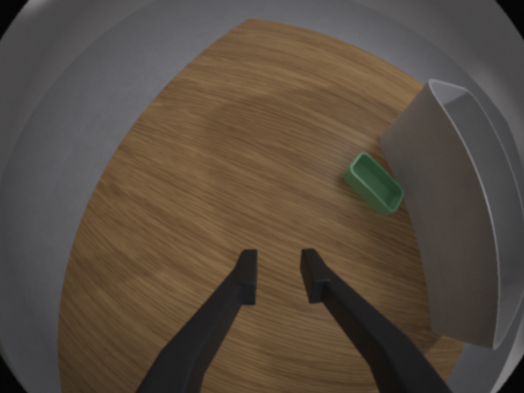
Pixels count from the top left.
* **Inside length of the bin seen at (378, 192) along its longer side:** 2.8 inches
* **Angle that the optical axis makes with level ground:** 74°
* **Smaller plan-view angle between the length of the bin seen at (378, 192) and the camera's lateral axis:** 44°
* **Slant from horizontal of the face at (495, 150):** 90°
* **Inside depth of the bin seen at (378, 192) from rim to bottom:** 0.8 inches
